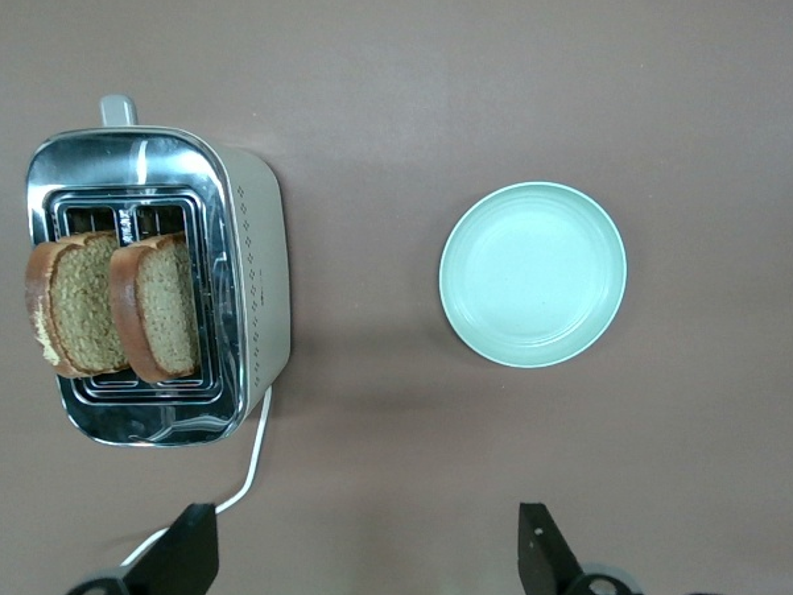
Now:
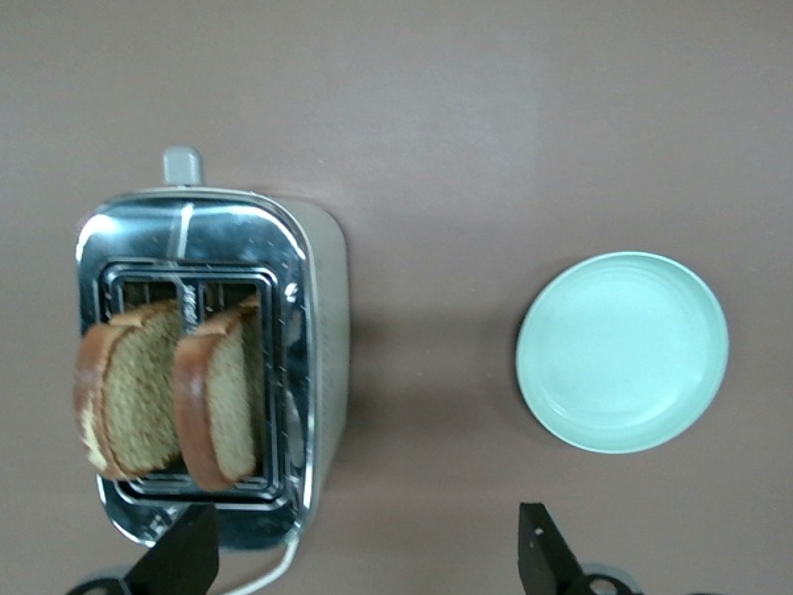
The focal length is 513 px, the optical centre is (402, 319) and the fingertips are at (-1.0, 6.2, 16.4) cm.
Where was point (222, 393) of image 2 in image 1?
[154, 296]
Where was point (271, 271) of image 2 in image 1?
[193, 193]
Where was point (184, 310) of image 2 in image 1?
[121, 232]
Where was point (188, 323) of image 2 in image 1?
[125, 242]
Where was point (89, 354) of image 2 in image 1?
[37, 264]
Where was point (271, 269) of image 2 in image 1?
[193, 192]
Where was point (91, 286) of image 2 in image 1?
[40, 215]
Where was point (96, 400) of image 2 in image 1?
[45, 301]
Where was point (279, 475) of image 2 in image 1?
[214, 375]
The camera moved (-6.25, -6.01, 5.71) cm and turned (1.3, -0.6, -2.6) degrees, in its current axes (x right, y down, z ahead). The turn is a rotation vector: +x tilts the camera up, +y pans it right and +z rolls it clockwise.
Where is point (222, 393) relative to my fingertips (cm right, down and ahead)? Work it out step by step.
Match in image 1: (154, 296)
Lens distortion: small
Without the rotation = (154, 296) rotated by (-1.3, 0.6, 2.6) degrees = (162, 297)
Parallax in y = 297 - 393 = -96 px
Pixels from centre = 297 - 319 = -22 px
Depth = (focal length · move down - pixels from centre · move ahead) / parallax = (513 · (-6.01) - (-22) · 5.71) / (-96) = (-3083.13 - (-125.62)) / (-96) = -2957.51 / (-96) = 30.8 cm
Right of the camera = (x - centre x) · depth / focal length = (222 - 402) · 30.8 / 513 = -10.8 cm
Down from the camera = (y - centre y) · depth / focal length = (393 - 319) · 30.8 / 513 = 4.4 cm
Offset = (right, down, depth) - fingertips = (-10.8, 4.4, 30.8) - (-1.0, 6.2, 16.4) = (-9.8, -1.8, 14.4) cm
Is that point where the fingertips would close? no
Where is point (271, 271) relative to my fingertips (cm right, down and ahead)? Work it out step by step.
Match in image 1: (193, 193)
Lens distortion: small
Without the rotation = (193, 193) rotated by (-1.3, 0.6, 2.6) degrees = (206, 197)
Parallax in y = 197 - 271 = -74 px
Pixels from centre = 197 - 319 = -122 px
Depth = (focal length · move down - pixels from centre · move ahead) / parallax = (513 · (-6.01) - (-122) · 5.71) / (-74) = (-3083.13 - (-696.62)) / (-74) = -2386.51 / (-74) = 32.3 cm
Right of the camera = (x - centre x) · depth / focal length = (271 - 402) · 32.3 / 513 = -8.2 cm
Down from the camera = (y - centre y) · depth / focal length = (271 - 319) · 32.3 / 513 = -3.0 cm
Offset = (right, down, depth) - fingertips = (-8.2, -3.0, 32.3) - (-1.0, 6.2, 16.4) = (-7.2, -9.2, 15.9) cm
Is that point where the fingertips would close? no
